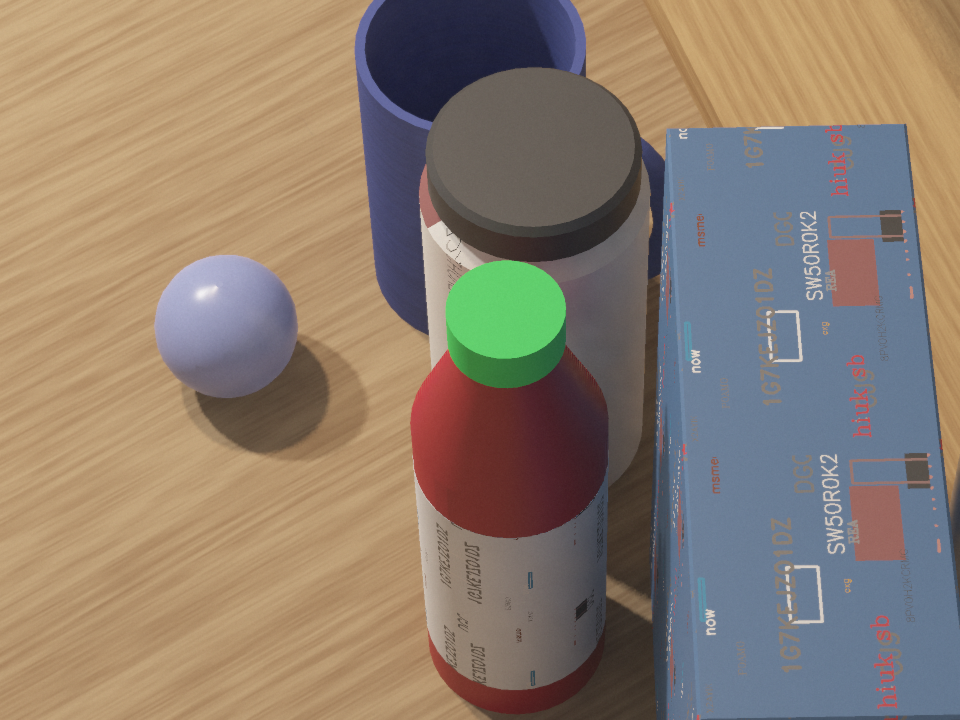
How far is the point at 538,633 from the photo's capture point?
0.817m

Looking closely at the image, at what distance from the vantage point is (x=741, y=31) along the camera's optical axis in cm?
98.0

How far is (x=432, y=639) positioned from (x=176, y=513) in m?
0.097

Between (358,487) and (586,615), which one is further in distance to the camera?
(358,487)

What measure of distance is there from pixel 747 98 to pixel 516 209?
0.203 metres

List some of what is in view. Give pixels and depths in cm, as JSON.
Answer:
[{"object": "bottle", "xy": [512, 496], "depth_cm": 75.8}]

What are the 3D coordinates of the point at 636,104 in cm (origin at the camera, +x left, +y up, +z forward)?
(-5.2, 8.5, 98.3)

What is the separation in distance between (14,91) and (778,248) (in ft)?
1.251

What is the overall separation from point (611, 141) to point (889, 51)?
210 mm

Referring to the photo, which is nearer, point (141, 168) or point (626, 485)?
point (626, 485)

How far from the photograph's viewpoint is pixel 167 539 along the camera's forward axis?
892 mm

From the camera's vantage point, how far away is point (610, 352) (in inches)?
32.75

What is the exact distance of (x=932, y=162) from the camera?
0.946 metres

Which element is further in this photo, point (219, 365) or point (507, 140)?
point (219, 365)

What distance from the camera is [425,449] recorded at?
0.766 metres

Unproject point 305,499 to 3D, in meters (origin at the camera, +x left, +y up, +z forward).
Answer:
(0.053, -0.043, 0.899)

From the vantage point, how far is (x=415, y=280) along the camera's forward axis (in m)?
0.911

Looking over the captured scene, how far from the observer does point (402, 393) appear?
920mm
